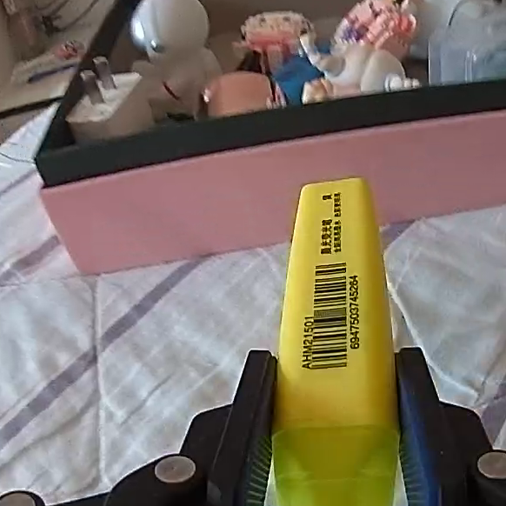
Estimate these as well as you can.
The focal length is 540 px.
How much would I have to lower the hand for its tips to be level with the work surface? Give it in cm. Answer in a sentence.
The tips are 3.2 centimetres up.
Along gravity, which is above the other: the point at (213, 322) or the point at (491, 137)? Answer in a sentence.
The point at (491, 137) is higher.
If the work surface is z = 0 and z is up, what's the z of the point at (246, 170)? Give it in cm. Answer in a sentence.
It's 3.5 centimetres up.
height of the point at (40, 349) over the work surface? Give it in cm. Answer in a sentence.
It's 0.0 centimetres up.
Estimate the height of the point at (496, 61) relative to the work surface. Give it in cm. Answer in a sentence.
Its height is 5.2 centimetres.
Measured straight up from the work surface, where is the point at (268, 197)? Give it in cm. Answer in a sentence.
It's 2.1 centimetres up.
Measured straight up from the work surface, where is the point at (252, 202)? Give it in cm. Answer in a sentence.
Its height is 2.0 centimetres.
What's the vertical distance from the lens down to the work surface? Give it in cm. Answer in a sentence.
It's 14.5 centimetres up.
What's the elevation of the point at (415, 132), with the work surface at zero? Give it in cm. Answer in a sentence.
Its height is 4.1 centimetres.
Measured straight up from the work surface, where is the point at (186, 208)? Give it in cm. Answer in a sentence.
Its height is 2.3 centimetres.
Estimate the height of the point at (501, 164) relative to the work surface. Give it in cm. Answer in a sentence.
It's 2.0 centimetres up.
